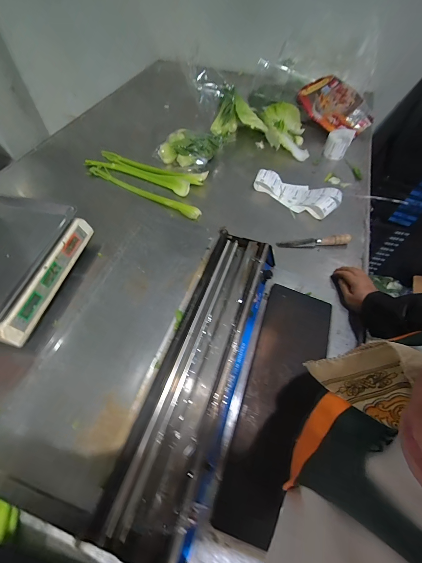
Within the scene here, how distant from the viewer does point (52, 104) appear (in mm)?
2073

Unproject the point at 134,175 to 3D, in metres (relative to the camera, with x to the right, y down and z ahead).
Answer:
(-0.261, -0.363, 0.886)

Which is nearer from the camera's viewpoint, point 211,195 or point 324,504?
point 324,504

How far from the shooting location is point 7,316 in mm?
503

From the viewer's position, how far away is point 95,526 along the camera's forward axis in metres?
0.282

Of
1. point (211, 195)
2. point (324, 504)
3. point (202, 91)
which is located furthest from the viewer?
point (202, 91)

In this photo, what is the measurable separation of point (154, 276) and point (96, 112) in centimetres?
106.9

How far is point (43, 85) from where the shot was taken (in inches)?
76.51

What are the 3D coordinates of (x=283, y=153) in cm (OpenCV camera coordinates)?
(27.2, -48.3, 98.1)

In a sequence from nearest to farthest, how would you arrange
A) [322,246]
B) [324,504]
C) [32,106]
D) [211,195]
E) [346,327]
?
[324,504] → [346,327] → [322,246] → [211,195] → [32,106]

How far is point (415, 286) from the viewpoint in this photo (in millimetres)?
1421

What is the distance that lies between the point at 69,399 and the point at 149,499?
158 mm

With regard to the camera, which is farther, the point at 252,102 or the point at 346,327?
the point at 252,102

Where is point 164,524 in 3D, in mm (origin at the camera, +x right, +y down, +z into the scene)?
(-50, 261, 279)

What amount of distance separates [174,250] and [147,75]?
36.86 inches

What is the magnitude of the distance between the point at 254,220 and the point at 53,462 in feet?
2.288

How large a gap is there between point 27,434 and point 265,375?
1.114 ft

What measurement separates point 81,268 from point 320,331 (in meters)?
0.603

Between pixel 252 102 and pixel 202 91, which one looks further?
pixel 252 102

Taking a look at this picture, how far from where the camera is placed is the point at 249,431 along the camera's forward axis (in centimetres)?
38.4

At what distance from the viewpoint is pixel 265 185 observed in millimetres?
848

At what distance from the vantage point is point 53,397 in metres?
0.349

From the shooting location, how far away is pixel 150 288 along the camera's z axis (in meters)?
0.452
